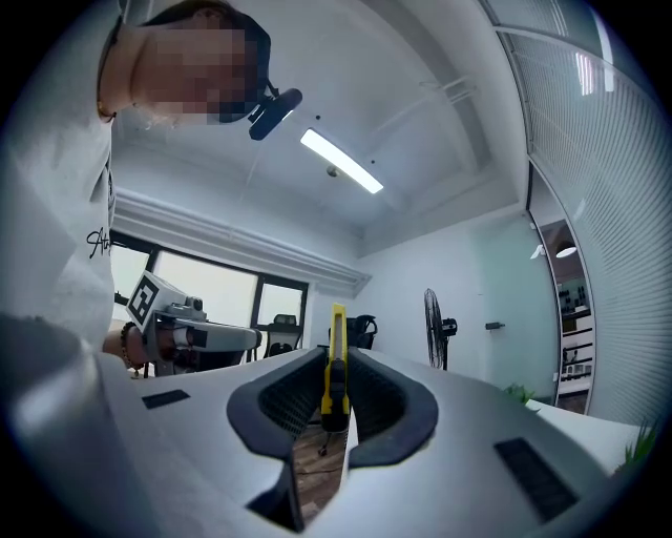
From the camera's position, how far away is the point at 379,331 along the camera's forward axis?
2.720m

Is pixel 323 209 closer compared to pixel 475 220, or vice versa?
pixel 475 220

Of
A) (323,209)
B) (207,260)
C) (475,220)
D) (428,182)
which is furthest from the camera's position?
(323,209)

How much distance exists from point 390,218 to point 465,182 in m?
1.591

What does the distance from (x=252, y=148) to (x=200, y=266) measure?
199.9 centimetres

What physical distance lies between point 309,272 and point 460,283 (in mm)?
2424

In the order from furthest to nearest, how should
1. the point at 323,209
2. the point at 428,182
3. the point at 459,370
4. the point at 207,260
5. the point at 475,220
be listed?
the point at 323,209 → the point at 428,182 → the point at 207,260 → the point at 475,220 → the point at 459,370

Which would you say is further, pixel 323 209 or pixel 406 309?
pixel 323 209

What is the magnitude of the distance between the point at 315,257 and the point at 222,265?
5.033ft

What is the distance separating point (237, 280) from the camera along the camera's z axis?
234.7cm

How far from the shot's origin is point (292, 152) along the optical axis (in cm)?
204.3

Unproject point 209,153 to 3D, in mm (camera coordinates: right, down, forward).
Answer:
(-2122, -1933, 1844)

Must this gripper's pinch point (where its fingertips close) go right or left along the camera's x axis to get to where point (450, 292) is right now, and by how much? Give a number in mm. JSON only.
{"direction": "right", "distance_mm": 1565}

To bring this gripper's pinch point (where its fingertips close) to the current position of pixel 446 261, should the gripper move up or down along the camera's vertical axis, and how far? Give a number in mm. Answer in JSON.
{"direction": "up", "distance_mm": 190}

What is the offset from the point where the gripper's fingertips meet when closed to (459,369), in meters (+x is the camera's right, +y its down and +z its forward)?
(1.548, 1.199, 1.416)

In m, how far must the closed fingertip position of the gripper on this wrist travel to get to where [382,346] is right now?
2.894

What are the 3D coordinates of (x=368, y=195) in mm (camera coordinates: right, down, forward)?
(582, -1426, 2846)

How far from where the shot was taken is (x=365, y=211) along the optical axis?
3.248 m

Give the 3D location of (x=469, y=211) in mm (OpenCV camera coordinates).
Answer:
(1997, -888, 1909)

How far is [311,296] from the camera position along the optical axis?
9.480 ft

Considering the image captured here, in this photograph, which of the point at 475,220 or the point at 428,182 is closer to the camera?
the point at 475,220

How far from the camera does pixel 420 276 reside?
2.346 meters

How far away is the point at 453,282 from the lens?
1916 mm

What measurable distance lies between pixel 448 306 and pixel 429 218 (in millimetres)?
1512

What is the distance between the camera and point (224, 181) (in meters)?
2.102

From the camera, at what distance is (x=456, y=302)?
1.816 metres

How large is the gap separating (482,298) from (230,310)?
11.609 ft
